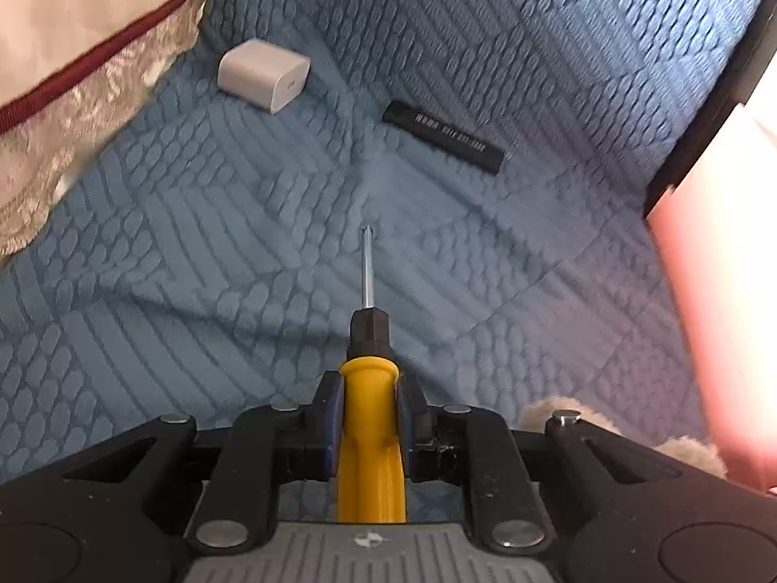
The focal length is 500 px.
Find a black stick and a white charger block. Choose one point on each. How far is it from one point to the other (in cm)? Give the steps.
Black stick: at (443, 138), depth ≈ 32.3 cm
White charger block: at (264, 74), depth ≈ 28.8 cm
Offset across the image ≈ 11.8 cm
Depth offset = 32.3 - 28.8 = 3.5 cm
Total distance = √(offset across the image² + depth offset²) = √(11.8² + 3.5²) = 12.3 cm
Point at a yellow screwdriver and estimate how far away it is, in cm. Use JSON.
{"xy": [371, 430], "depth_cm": 12.6}
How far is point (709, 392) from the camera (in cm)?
24.8
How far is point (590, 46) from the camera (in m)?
0.293
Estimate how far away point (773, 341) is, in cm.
21.3
